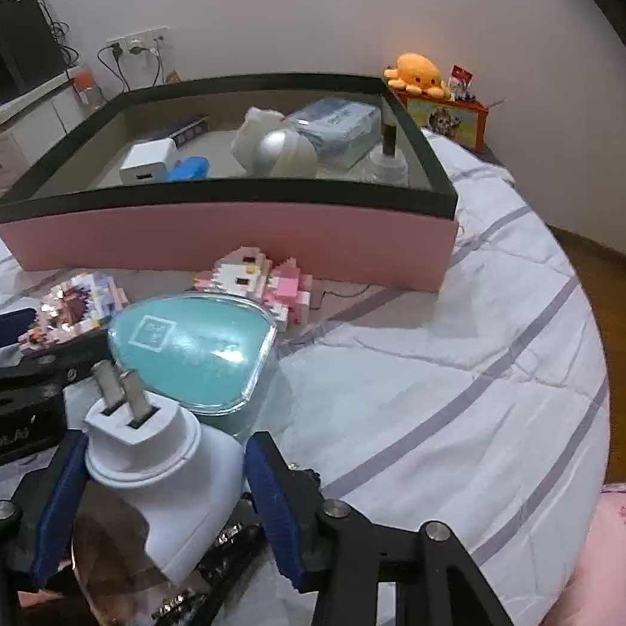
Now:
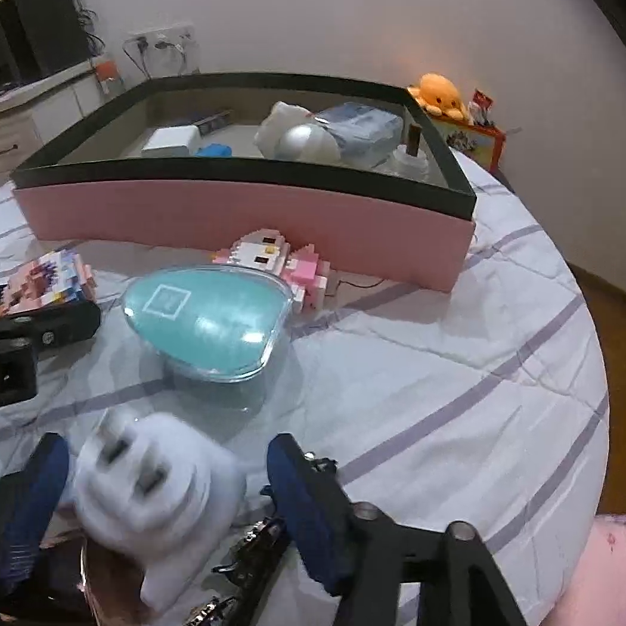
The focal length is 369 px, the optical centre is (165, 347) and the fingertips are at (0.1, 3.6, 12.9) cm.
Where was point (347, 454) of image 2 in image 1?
[339, 469]
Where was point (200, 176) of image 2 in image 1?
[176, 200]
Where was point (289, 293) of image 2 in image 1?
[271, 315]
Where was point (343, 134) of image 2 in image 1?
[321, 133]
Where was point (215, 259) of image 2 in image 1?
[197, 282]
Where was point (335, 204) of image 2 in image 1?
[314, 215]
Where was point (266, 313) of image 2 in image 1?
[249, 340]
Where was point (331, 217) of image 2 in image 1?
[311, 228]
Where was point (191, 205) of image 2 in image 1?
[169, 229]
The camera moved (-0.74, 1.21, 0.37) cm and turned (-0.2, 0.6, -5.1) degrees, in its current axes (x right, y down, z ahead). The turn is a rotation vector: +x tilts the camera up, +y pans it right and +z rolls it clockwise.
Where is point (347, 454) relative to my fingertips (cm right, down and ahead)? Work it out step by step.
Same point in image 1: (339, 469)
Lens distortion: too large to triangulate
Depth ≈ 12.0 cm
Right of the camera ≈ 6.7 cm
Down from the camera ≈ 3.9 cm
From the fingertips = (right, down, depth) - fingertips = (6.7, 3.9, 12.0) - (0.1, 3.6, 12.9) = (6.6, 0.3, -0.9) cm
Would closing now pinch that exact spot? no
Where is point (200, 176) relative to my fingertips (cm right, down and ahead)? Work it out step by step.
Same point in image 1: (176, 200)
Lens distortion: too large to triangulate
Depth ≈ 17.1 cm
Right of the camera ≈ 1.8 cm
Down from the camera ≈ -8.6 cm
From the fingertips = (right, down, depth) - fingertips = (1.8, -8.6, 17.1) - (0.1, 3.6, 12.9) = (1.7, -12.2, 4.2) cm
Would closing now pinch that exact spot? no
